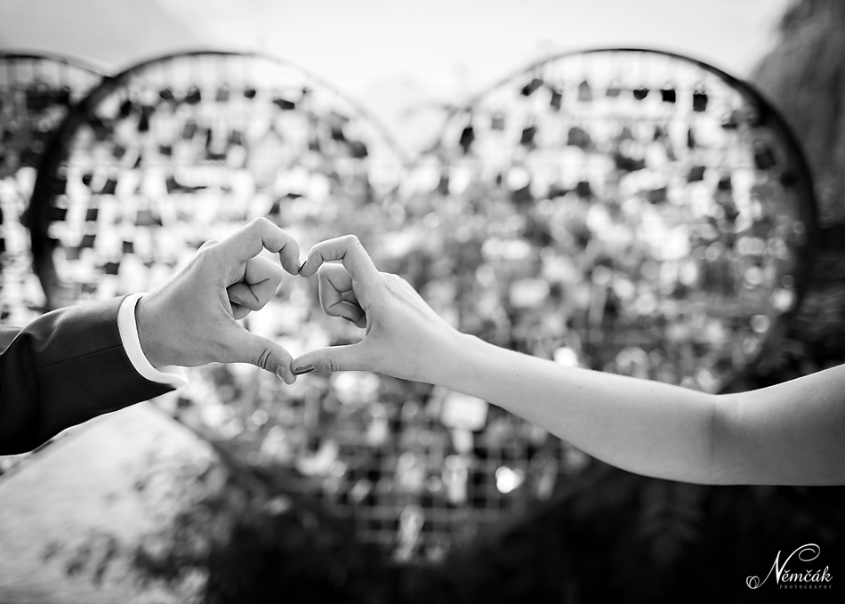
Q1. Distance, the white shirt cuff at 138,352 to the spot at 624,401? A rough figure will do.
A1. About 40 cm.

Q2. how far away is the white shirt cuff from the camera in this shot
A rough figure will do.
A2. About 61 cm.

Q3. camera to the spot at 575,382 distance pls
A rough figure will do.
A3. About 62 cm.

